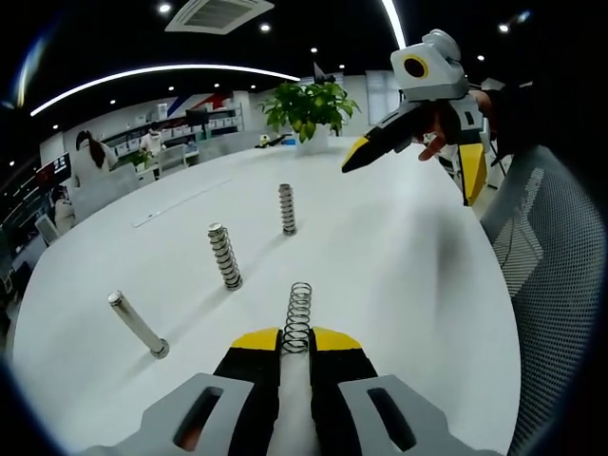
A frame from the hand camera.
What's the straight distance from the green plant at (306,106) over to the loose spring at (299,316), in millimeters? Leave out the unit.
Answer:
751
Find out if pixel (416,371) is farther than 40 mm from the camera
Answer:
yes
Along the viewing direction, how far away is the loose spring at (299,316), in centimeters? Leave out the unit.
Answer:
13.5
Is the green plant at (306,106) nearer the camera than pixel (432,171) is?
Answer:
no
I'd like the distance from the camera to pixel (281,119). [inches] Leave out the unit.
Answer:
28.7
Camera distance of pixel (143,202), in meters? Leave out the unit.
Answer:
0.475
